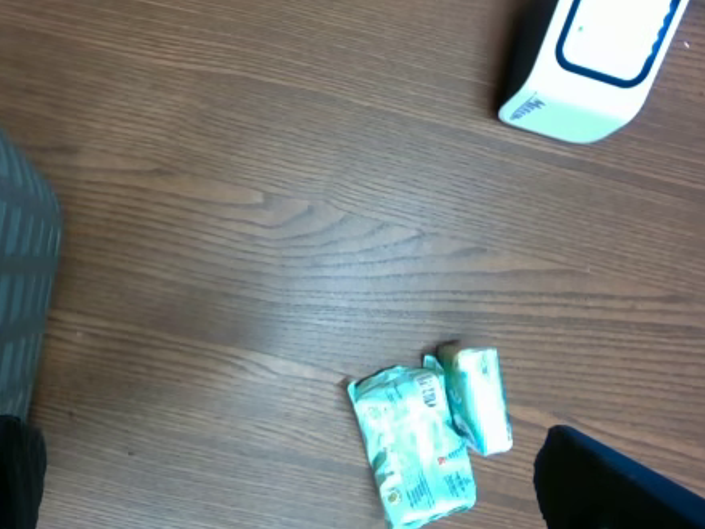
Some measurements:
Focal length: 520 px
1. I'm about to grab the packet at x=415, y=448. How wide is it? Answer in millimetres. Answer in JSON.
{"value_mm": 67}
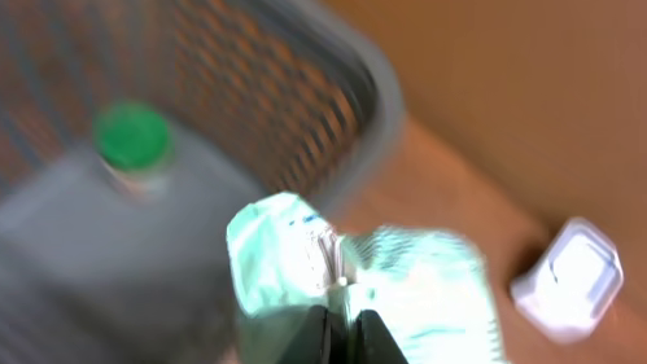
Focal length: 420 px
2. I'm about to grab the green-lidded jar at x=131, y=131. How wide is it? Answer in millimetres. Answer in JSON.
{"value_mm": 66}
